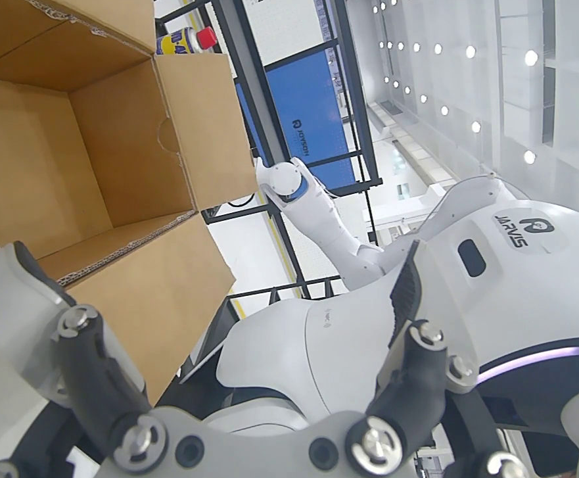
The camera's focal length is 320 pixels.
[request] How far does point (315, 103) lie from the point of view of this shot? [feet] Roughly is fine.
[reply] 10
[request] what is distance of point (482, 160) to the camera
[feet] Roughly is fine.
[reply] 16
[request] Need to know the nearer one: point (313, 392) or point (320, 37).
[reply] point (313, 392)
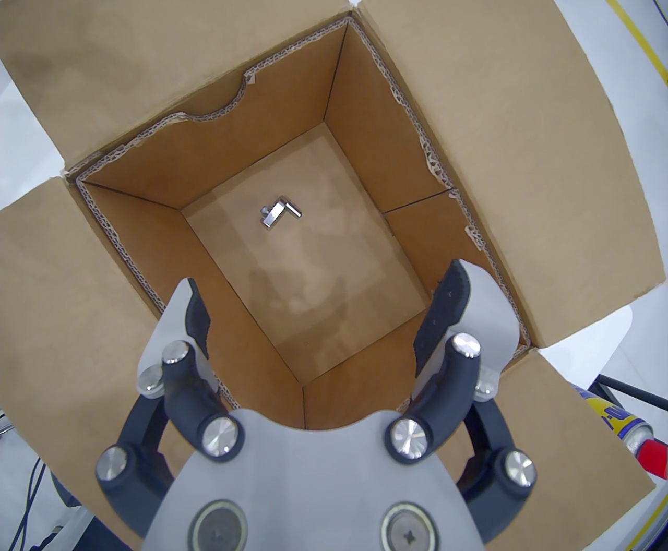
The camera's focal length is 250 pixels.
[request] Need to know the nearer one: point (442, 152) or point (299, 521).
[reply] point (299, 521)
